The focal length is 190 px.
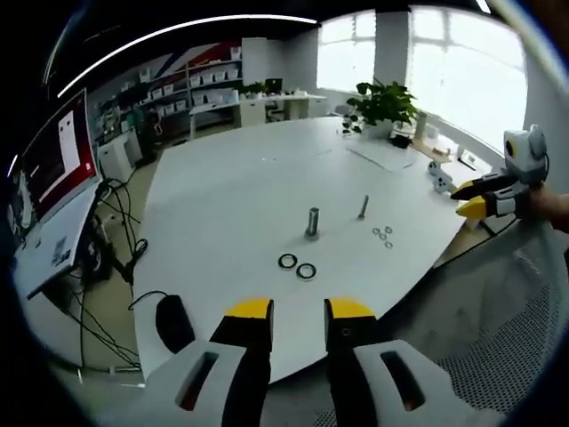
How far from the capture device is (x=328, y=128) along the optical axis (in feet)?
3.413

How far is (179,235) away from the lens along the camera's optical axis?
0.382 metres

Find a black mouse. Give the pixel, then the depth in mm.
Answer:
(169, 323), 210 mm

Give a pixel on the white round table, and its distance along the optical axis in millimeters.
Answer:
(222, 196), 496 millimeters

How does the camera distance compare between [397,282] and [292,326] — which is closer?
[292,326]

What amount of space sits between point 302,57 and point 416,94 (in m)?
3.242

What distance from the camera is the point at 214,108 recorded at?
7.670 ft

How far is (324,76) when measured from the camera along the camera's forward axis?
3.286 metres

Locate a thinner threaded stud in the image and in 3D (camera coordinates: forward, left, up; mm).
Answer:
[364,206], at (406, -153, 23)

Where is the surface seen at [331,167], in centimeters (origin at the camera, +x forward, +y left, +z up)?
(62.1, -11.9, 16.9)

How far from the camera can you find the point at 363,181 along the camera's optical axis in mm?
556

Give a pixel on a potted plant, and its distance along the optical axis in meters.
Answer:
[383,102], 0.797 meters

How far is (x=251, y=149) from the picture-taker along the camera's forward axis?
76.2 cm

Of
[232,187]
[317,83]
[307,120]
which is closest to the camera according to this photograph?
[232,187]

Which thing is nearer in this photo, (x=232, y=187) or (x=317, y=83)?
(x=232, y=187)

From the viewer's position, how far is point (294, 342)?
228 millimetres

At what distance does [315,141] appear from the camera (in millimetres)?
828

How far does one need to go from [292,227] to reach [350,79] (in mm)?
3727

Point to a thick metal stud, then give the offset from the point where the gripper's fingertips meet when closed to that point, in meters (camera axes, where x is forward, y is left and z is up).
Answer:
(313,222), offset (0.231, -0.035, 0.040)

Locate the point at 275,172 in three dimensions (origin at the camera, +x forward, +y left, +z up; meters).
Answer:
(0.595, 0.068, 0.146)

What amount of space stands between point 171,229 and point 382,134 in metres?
1.094

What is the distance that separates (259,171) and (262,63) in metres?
5.293
